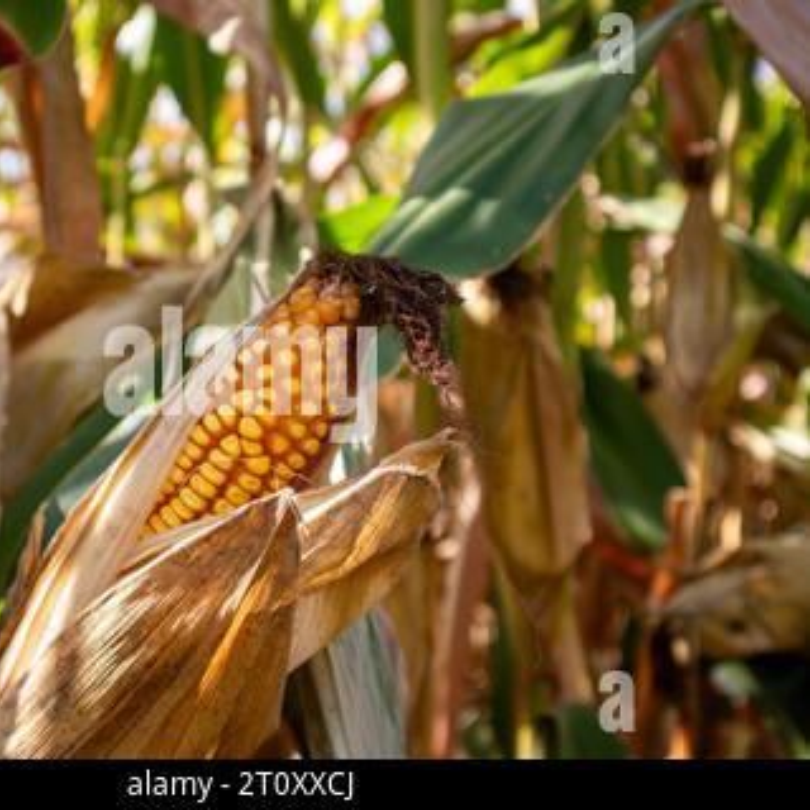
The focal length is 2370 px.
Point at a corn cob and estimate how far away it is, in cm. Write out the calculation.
Pixel: (267, 408)
Opposite edges: (153, 532), (355, 284)
Apparent span = √((355 − 153)² + (532 − 284)²) = 320 px
Real span ≈ 11.3 cm
Distance from the camera = focal length × real span / apparent span = 2370 × 11.3 / 320 = 83.7 cm
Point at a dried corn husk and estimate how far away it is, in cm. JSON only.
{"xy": [211, 621], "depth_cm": 83.5}
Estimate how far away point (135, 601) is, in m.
0.835
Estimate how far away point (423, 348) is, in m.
0.843
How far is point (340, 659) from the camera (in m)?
0.954
